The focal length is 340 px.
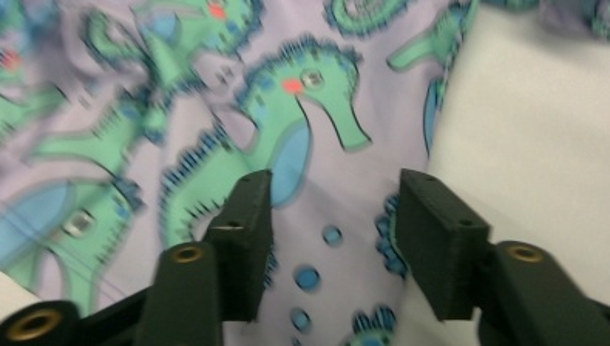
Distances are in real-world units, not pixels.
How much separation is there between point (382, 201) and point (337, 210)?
1.6cm

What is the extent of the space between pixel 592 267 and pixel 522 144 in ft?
0.149

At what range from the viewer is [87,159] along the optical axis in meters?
0.130

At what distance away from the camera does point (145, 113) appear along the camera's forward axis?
0.139 meters

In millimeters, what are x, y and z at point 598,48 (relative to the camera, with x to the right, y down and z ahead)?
(125, -53, 141)

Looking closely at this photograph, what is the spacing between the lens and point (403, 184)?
0.088 meters

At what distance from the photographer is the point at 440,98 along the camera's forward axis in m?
0.131

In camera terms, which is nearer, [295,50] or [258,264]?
[258,264]

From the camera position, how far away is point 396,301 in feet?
0.332

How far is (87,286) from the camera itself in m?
0.110

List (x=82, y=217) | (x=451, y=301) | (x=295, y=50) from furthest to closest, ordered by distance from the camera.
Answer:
1. (x=295, y=50)
2. (x=82, y=217)
3. (x=451, y=301)

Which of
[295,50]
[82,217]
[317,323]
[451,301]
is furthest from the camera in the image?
[295,50]

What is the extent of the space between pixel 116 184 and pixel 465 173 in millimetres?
127

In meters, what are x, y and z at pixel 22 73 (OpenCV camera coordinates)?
(-0.127, -0.045, 0.151)

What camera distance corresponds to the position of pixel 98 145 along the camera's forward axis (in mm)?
133

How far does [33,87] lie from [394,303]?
6.74 inches

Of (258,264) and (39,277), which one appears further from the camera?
(39,277)

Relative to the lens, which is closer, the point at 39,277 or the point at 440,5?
the point at 39,277

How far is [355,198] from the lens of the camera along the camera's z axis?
0.383 ft

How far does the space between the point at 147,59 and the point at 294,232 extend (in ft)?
0.340

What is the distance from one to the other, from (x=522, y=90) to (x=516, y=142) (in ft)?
0.085

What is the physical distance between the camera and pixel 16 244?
0.381 ft

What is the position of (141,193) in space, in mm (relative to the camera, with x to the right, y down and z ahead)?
(-60, 8, 124)
